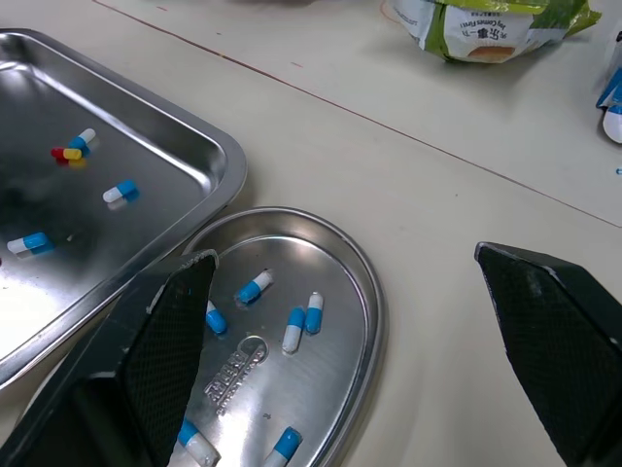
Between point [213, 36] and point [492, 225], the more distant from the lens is point [213, 36].
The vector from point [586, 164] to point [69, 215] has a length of 35.0 centimetres.
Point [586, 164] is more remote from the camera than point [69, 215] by 3.7 centimetres.
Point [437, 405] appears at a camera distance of 16.4 centimetres.
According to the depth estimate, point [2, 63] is 32.5 centimetres from the camera.
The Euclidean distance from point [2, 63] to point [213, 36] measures 18.3 centimetres.
